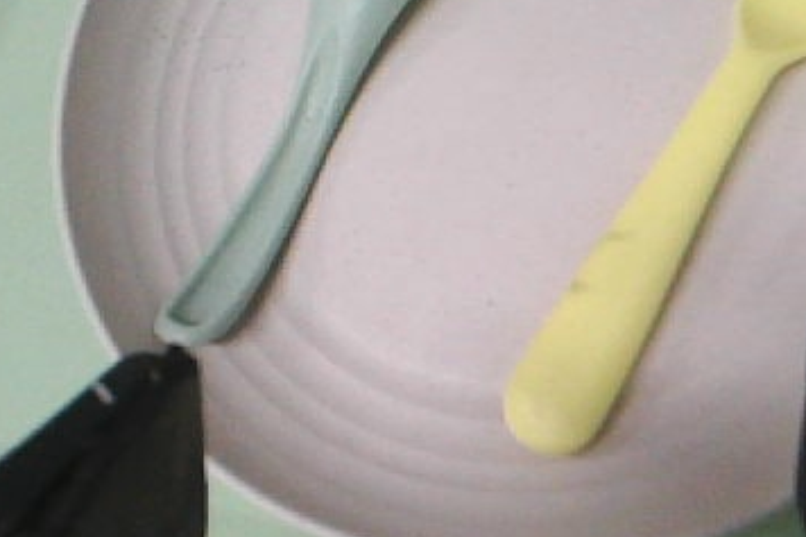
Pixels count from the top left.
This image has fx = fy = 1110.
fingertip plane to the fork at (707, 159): 14 cm
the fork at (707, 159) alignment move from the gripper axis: 5 cm right / 3 cm down
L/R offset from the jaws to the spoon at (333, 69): 4 cm left
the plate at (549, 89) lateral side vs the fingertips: Right
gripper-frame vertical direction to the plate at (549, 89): Down
